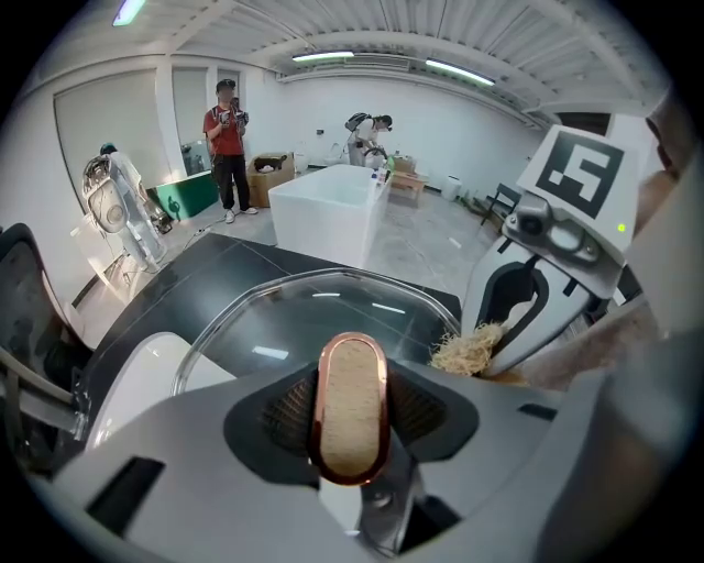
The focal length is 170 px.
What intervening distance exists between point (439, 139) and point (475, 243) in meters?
2.641

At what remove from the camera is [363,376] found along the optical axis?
0.262 feet

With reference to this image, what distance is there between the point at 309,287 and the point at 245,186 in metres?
2.315

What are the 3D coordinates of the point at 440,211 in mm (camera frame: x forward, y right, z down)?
(2612, 1596, -1224)

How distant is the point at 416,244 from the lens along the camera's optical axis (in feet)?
5.772

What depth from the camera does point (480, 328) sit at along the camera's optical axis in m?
0.108

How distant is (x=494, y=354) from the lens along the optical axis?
0.298 ft

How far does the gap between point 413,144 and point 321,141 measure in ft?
7.356

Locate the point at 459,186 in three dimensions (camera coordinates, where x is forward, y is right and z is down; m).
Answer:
(2.914, 2.336, -2.030)

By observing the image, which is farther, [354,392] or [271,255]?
[271,255]

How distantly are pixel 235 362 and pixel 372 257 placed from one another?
145.7 centimetres

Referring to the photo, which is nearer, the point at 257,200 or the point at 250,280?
the point at 250,280

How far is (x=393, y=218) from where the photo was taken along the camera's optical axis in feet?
7.071

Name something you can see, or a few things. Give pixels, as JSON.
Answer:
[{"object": "glass pot lid", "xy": [314, 320]}]

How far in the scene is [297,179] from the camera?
118.8 cm

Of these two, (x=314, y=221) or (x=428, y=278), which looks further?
(x=428, y=278)

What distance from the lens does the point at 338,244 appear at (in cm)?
115.6

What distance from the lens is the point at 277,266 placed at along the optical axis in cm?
22.2
